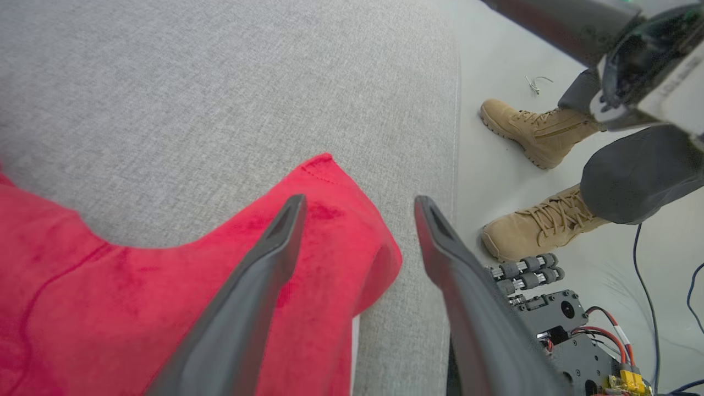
What's the depth to the point at (313,144)?
a. 16 centimetres
b. 11 centimetres
-> a.
Tell me the depth offset from the point at (265,166) to the point at (441,183). Round it.
-> 6 centimetres
What is the direct line distance between the point at (223,304) and the point at (441,183)?
a. 4 centimetres
b. 6 centimetres
c. 10 centimetres
d. 17 centimetres
-> d.
Is the separation between the point at (439,347) and the camera under 30 centimetres?
a. No
b. Yes
-> b.
Between the point at (383,39) and the point at (223,304), what's closest to the camera?
a. the point at (223,304)
b. the point at (383,39)
-> a.
What's the distance to the point at (322,167) from the camera position?
a. 7 centimetres
b. 15 centimetres
c. 11 centimetres
-> b.
How far do you reckon the point at (322,167) is from the point at (265,166)? Round it.
-> 3 centimetres
